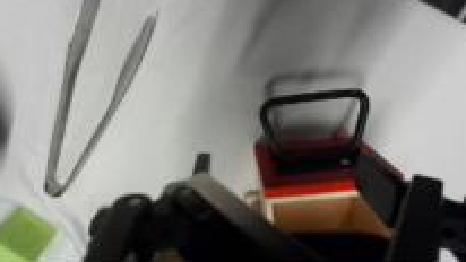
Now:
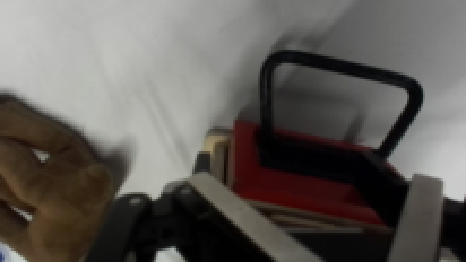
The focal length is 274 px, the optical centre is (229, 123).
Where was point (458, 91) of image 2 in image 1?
[402, 144]
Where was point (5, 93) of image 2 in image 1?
[107, 208]
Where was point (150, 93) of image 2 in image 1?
hidden
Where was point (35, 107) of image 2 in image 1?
hidden
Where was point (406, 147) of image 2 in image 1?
hidden
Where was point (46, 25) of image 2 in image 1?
[127, 166]
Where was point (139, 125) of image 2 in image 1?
hidden
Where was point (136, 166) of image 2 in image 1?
hidden
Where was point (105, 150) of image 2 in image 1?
hidden
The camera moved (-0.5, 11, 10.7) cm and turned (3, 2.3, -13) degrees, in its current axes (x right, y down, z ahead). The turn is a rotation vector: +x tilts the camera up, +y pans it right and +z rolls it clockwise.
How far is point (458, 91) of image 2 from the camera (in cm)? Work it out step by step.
In image 1: (402, 144)
Lens distortion: small
Without the rotation = (402, 144) rotated by (-3, -2.3, 13) degrees = (378, 194)
Shift in y = 194 − 91 = 103 px
Pixels from centre = 194 − 123 = 71 px
Depth = (focal length × move down − pixels from centre × move ahead) / shift = (274 × 11 − 71 × 10.7) / 103 = (3014 − 759.7) / 103 = 2254.3 / 103 = 21.9 cm
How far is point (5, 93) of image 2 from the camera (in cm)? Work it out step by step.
In image 1: (107, 208)
Lens distortion: small
Without the rotation = (107, 208) rotated by (-3, -2.3, 13) degrees = (73, 194)
Shift in y = 194 − 93 = 101 px
Pixels from centre = 194 − 123 = 71 px
Depth = (focal length × move down − pixels from centre × move ahead) / shift = (274 × 11 − 71 × 10.7) / 101 = (3014 − 759.7) / 101 = 2254.3 / 101 = 22.3 cm
